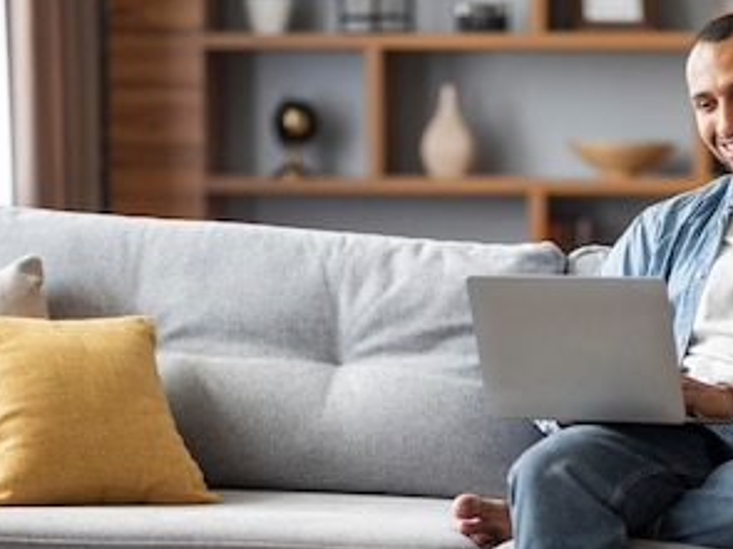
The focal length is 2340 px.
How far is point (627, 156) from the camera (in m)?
6.31
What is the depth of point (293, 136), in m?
6.46
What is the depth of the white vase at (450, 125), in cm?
637.9
